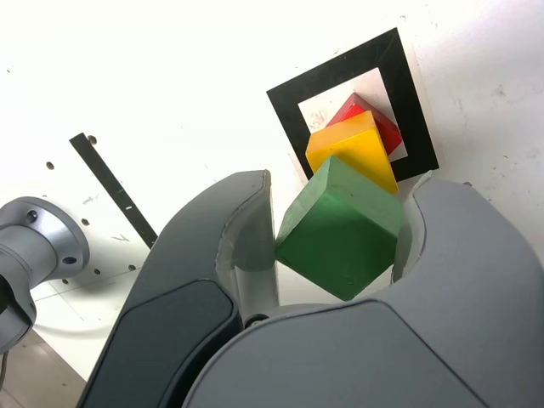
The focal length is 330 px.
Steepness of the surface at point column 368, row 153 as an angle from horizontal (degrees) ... 1
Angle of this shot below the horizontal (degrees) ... 59
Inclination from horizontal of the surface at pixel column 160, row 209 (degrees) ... 0
